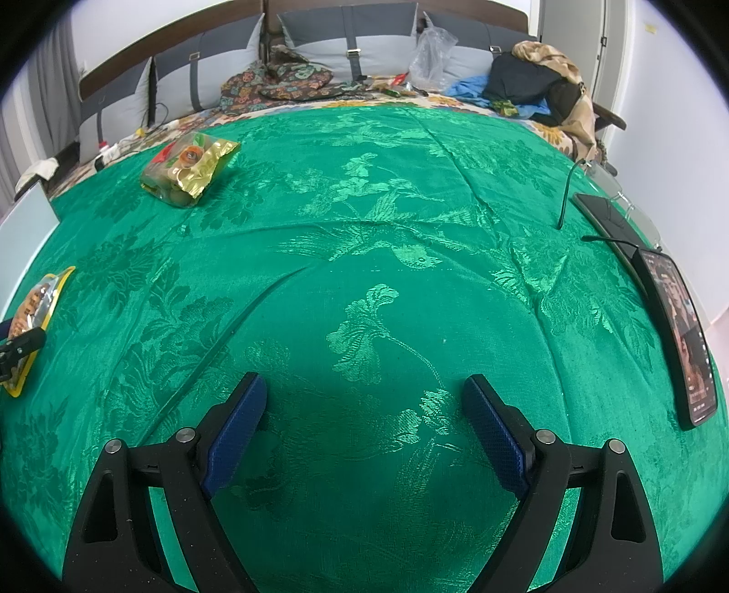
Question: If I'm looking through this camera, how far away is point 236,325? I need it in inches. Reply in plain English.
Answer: Seen from the camera, point 236,325 lies at a depth of 5.3 inches.

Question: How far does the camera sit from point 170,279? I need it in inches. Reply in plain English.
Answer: Relative to the camera, point 170,279 sits at a depth of 6.1 inches.

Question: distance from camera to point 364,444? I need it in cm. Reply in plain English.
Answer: Point 364,444 appears at a camera distance of 10.0 centimeters.

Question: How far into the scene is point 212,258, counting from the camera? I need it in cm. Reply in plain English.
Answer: Point 212,258 has a depth from the camera of 16.5 centimeters.

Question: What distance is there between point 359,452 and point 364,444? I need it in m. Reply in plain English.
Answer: The straight-line distance between point 359,452 and point 364,444 is 0.004 meters.

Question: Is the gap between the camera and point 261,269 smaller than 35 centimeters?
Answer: Yes

